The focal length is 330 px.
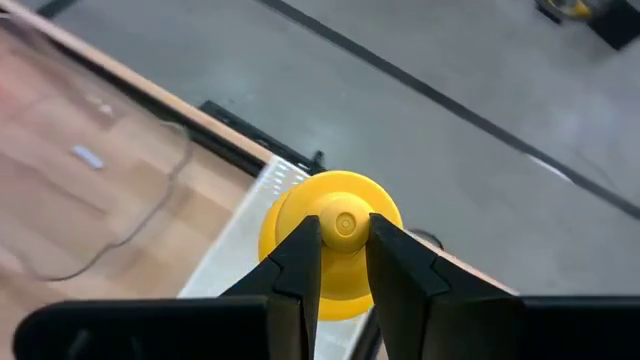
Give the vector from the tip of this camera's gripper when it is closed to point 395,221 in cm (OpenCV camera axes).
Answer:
(1.7, -0.3, 0.6)

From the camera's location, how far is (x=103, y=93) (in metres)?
0.423

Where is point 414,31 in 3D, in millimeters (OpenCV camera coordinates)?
(556, -840, 1861)

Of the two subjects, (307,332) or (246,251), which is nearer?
(307,332)

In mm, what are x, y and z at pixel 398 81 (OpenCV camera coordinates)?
(423, -504, 1701)

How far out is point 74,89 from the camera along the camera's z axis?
0.417m

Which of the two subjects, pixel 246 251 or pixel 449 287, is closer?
pixel 449 287

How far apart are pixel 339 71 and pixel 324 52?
0.436 feet

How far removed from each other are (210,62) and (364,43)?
31.89 inches

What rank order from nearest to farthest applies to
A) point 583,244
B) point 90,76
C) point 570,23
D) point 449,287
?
point 449,287 < point 90,76 < point 583,244 < point 570,23

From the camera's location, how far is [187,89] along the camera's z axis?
1441 mm

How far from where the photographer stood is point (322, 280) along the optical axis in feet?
0.350

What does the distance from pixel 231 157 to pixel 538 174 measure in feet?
5.787

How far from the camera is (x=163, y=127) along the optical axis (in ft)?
1.388

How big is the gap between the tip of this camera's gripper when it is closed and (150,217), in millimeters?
343

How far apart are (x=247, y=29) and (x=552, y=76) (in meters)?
1.825

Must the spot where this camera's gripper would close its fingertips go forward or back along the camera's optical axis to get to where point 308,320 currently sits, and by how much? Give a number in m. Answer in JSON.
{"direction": "back", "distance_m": 0.036}

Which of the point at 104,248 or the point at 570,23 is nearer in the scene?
the point at 104,248

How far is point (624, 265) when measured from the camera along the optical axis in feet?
5.155

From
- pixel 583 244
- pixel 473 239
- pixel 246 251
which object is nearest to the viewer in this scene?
pixel 246 251

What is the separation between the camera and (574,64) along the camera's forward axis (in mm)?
2054

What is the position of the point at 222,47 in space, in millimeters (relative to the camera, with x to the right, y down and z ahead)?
(-455, -624, 1554)

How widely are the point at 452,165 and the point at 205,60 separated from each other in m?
1.273

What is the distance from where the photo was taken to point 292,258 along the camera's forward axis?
0.243 ft

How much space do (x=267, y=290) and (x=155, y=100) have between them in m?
0.427

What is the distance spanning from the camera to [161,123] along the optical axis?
0.423 m

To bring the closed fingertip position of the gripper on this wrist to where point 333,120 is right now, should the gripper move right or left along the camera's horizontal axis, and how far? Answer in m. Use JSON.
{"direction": "right", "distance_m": 0.064}
